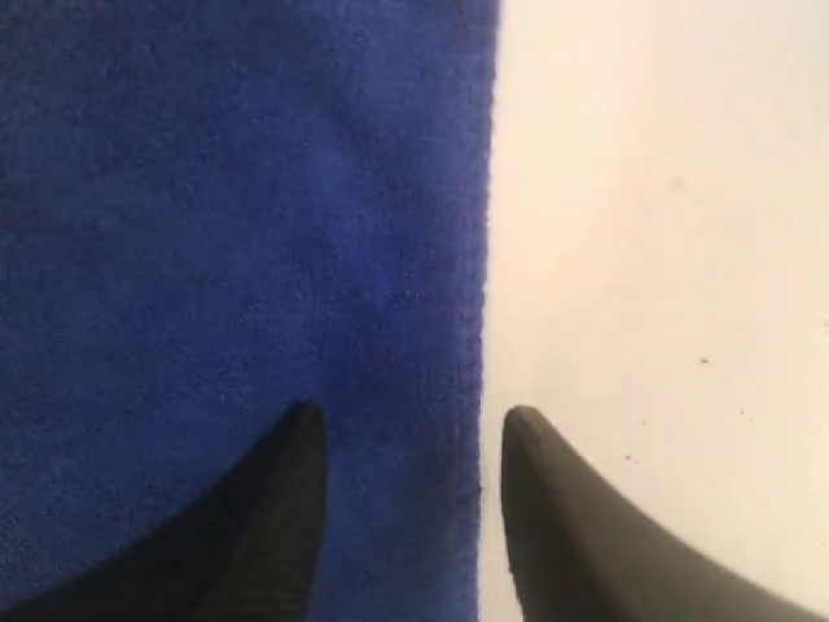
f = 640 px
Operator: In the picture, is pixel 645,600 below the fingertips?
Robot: yes
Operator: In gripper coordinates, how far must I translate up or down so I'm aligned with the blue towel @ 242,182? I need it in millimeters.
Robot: up: 48 mm
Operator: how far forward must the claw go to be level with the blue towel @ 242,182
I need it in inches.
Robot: 0.6 in
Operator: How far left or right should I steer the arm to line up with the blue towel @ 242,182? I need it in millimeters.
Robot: left: 30 mm
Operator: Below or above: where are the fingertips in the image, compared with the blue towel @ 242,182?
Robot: below
